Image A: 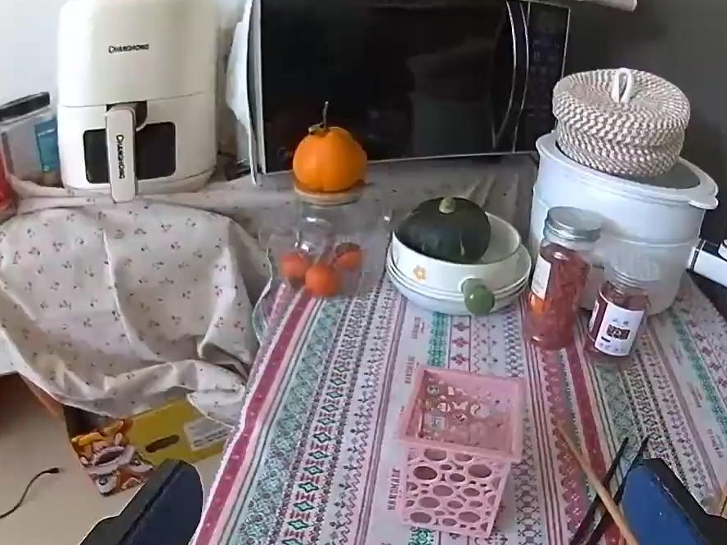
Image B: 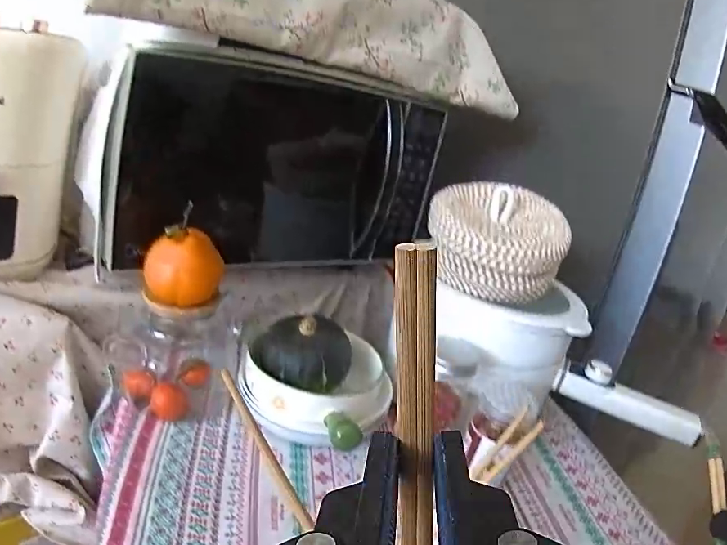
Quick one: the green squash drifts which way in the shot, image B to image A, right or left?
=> right
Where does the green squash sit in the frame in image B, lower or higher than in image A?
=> lower
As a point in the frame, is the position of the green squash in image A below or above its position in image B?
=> above
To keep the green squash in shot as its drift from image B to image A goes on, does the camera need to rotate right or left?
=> right
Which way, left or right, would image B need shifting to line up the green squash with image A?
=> right
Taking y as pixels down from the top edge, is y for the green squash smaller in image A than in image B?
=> yes
